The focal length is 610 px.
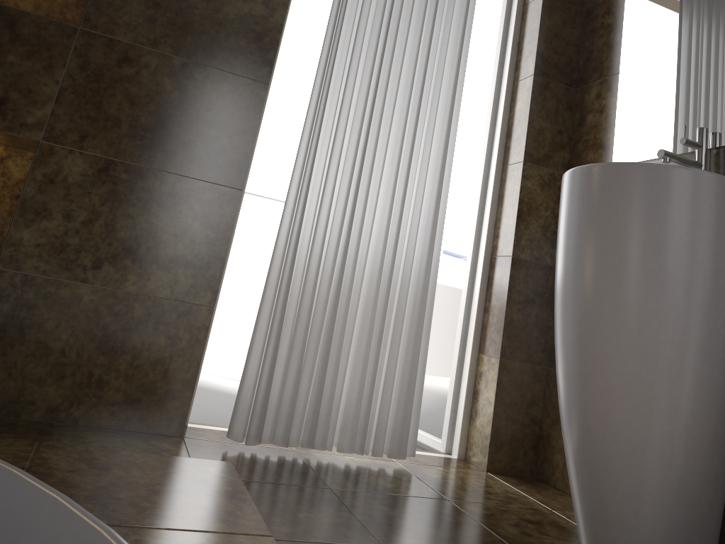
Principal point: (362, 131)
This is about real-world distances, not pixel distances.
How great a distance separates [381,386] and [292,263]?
19.5 inches

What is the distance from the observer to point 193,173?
186 centimetres

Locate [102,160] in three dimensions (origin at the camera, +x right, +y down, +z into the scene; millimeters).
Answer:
(-756, 85, 1778)

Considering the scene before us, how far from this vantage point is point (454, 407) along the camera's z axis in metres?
2.24

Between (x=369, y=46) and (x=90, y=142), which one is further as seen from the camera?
(x=369, y=46)

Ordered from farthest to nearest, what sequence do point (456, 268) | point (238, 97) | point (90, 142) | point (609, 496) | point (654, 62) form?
point (456, 268)
point (654, 62)
point (238, 97)
point (90, 142)
point (609, 496)

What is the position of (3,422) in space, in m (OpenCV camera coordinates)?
(-0.90, 0.73, 1.53)

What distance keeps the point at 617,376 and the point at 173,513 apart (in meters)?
1.01

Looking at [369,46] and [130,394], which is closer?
[130,394]

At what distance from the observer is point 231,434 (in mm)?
1703

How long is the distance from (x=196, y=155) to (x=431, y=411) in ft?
4.40

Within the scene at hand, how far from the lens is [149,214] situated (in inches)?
70.7

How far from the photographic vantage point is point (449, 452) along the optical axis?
220cm

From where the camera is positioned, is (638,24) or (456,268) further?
(456,268)

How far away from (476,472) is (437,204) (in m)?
0.87

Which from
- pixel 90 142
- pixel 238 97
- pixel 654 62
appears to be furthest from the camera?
pixel 654 62

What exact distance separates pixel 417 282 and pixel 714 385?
880mm

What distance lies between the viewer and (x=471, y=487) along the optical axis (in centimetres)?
179

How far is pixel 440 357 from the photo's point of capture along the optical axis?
2.39 metres

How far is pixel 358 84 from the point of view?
210cm

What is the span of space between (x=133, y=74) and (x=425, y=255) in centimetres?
109

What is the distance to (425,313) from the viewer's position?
203cm

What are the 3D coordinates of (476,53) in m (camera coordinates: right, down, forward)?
(0.52, -0.35, 2.78)
